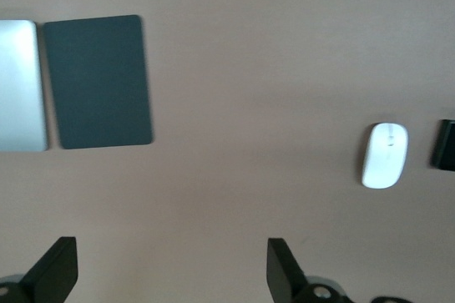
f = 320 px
Query: So how long's the white mouse at [385, 159]? (Unit: cm) No need to be exact.
Result: 11
Query: Grasp planning: width of the white mouse at [385, 159]? (Unit: cm) No need to be exact.
Result: 6
